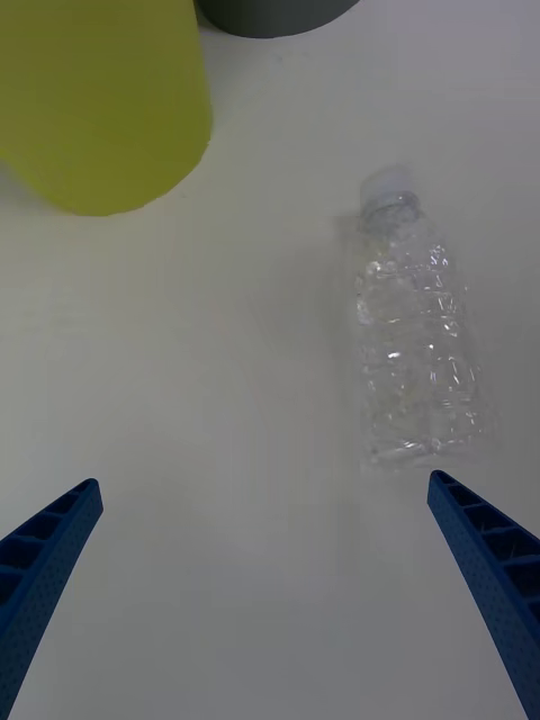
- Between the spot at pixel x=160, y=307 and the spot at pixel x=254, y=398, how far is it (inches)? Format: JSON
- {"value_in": 3.6}
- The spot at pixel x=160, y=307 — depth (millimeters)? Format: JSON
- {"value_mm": 290}
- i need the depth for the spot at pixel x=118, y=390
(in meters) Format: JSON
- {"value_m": 0.273}
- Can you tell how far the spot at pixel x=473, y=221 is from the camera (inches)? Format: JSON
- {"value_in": 10.7}
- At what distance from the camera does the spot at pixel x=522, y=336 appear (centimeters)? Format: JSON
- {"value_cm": 24.1}
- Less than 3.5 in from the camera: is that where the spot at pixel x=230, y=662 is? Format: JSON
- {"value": false}
